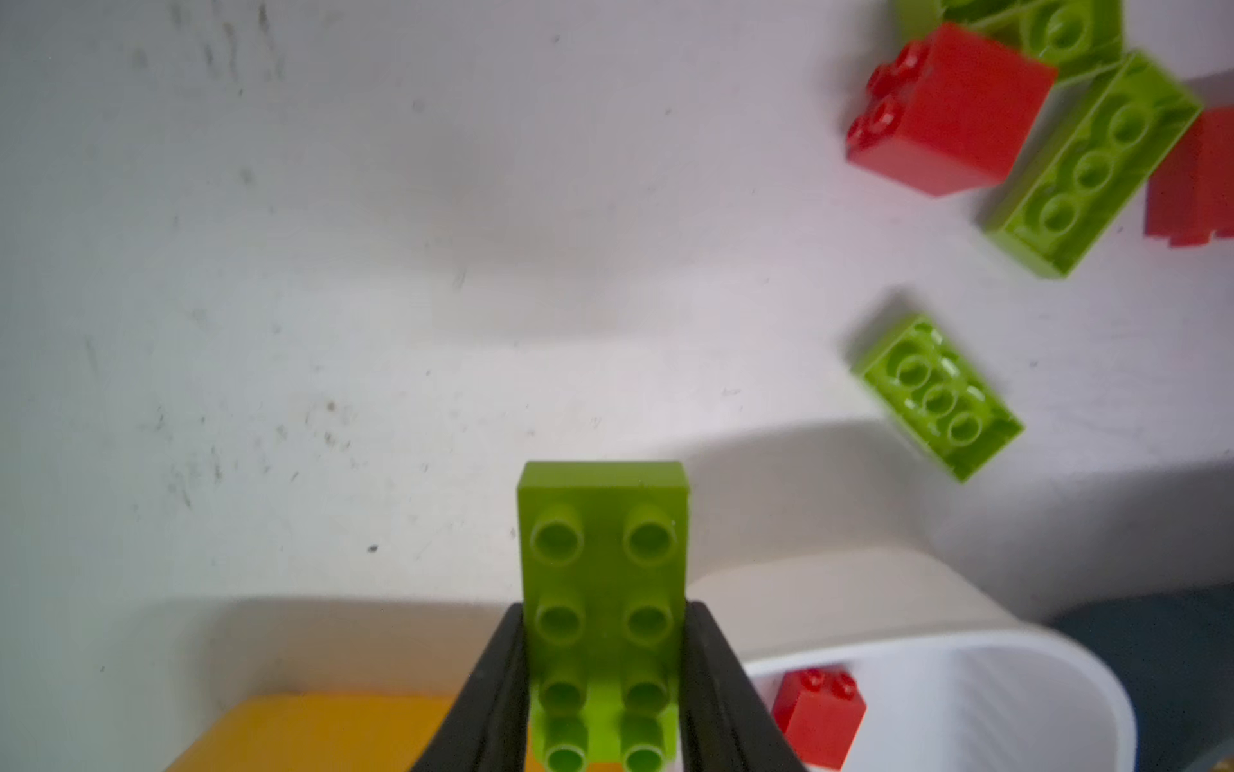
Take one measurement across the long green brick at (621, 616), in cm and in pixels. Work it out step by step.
Actual span ≈ 3.0 cm
Endpoints: (525, 616), (683, 616)
Span in the image = 683 − 525 = 158 px
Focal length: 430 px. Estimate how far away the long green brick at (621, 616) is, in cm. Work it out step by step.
Depth = focal length × actual span ÷ span in the image = 430 × 3.0 ÷ 158 = 8.2 cm
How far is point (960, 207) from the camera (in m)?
0.167
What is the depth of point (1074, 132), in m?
0.148
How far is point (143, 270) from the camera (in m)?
0.185
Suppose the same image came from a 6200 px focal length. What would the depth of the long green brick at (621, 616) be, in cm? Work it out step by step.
Depth = focal length × actual span ÷ span in the image = 6200 × 3.0 ÷ 158 = 117.7 cm
